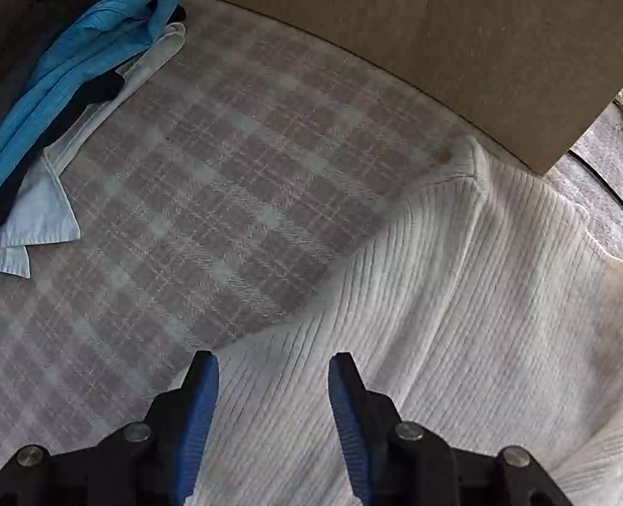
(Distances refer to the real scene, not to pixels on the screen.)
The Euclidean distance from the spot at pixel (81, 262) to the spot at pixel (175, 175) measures eight centimetres.
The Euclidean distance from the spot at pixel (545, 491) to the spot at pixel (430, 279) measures thirteen centimetres.
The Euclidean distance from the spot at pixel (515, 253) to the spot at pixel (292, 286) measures thirteen centimetres.
